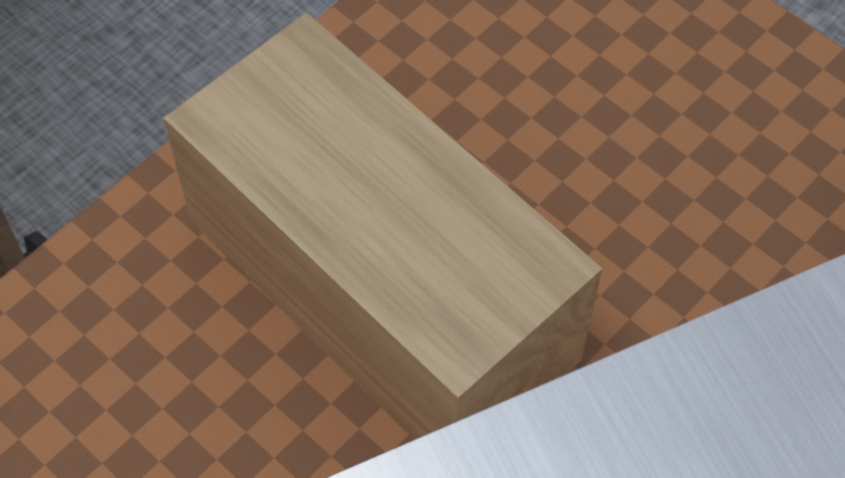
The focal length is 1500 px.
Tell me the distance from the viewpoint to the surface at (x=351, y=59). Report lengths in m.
~0.465 m

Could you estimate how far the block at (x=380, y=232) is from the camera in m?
~0.434 m

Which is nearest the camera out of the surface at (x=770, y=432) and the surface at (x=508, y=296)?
the surface at (x=770, y=432)

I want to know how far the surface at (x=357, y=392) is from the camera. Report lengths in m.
~0.477 m

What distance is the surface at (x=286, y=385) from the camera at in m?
~0.479 m

